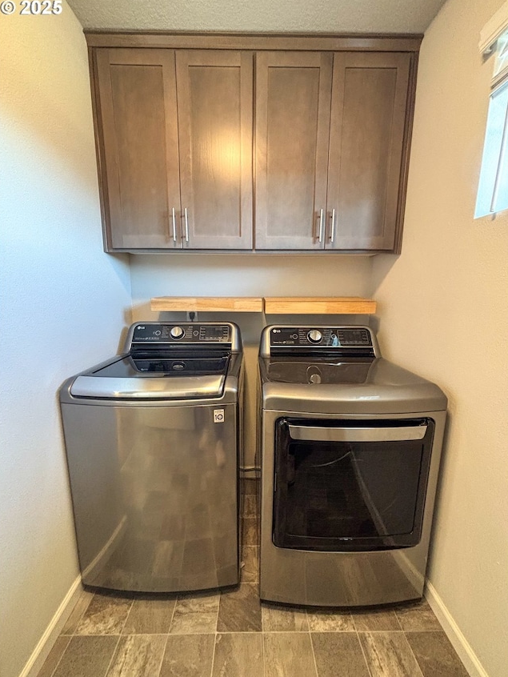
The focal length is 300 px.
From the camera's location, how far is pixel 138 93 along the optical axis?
136cm

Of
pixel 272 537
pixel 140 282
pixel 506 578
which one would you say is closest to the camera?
pixel 506 578

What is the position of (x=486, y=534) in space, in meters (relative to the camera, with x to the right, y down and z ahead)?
(0.75, 0.63, 0.97)

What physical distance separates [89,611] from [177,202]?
5.94 feet

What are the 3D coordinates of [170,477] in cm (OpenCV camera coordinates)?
(-32, 53, 114)

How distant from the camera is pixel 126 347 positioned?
5.28 feet

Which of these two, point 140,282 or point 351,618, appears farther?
point 140,282

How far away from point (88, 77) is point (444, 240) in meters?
1.68

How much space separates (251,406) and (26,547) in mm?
1216

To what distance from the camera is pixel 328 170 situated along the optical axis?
1.43m

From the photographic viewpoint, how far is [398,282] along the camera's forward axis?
1.51 metres

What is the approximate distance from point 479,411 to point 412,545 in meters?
0.61

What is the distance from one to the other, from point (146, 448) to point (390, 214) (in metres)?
1.53

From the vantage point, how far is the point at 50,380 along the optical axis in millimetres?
1089

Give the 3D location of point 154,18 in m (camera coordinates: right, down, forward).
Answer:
(-0.42, -1.33, 1.24)

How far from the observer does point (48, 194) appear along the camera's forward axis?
109cm

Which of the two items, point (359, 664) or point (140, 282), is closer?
point (359, 664)

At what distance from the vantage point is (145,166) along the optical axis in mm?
1423

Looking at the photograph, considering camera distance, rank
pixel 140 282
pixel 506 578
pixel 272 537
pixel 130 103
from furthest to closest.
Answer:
pixel 140 282 → pixel 130 103 → pixel 272 537 → pixel 506 578

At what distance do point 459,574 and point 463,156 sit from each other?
4.94 feet

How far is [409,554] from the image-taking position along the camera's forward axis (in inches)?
46.7

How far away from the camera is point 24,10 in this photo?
0.97 metres

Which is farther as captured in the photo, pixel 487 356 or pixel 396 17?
pixel 396 17
